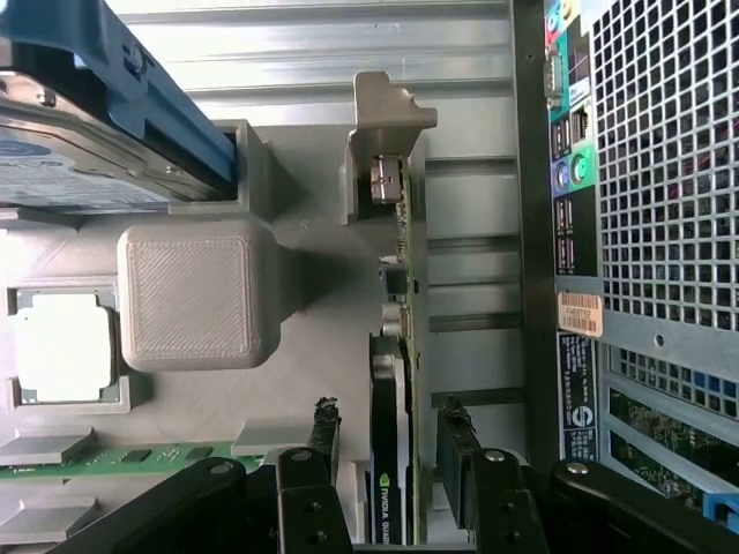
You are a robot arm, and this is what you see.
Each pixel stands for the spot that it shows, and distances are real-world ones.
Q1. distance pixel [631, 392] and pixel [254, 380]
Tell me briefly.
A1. About 17.3 centimeters apart.

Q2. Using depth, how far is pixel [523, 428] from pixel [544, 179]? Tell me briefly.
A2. About 12.6 centimeters.

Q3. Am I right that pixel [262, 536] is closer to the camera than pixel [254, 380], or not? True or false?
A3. True.

